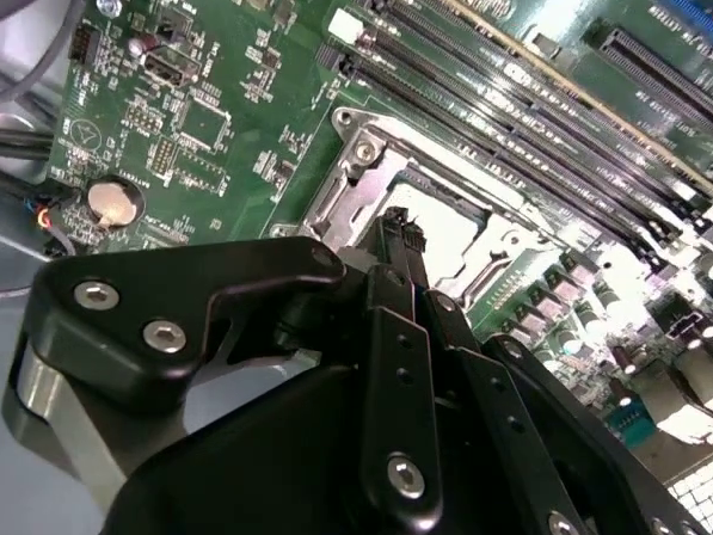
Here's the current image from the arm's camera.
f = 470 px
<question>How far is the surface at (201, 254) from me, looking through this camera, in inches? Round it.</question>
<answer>4 inches</answer>
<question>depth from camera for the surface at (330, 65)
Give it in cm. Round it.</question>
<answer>15 centimeters</answer>
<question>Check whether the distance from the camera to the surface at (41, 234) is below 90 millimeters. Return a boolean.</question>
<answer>false</answer>
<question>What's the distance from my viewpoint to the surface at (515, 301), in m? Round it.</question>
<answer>0.21 meters</answer>
